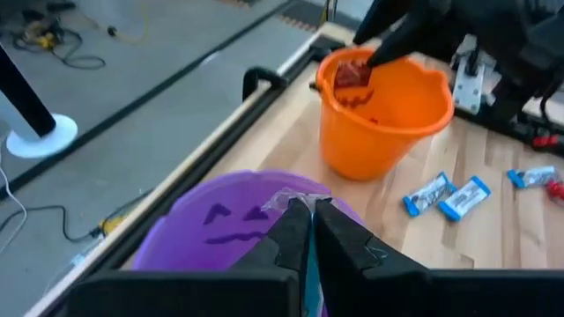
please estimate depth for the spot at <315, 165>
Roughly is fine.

~428 mm

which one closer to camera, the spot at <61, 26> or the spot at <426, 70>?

the spot at <426, 70>

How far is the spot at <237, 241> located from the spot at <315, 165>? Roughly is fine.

~174 mm

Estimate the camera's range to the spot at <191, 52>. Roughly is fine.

~2045 mm

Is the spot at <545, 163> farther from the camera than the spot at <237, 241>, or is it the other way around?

the spot at <545, 163>

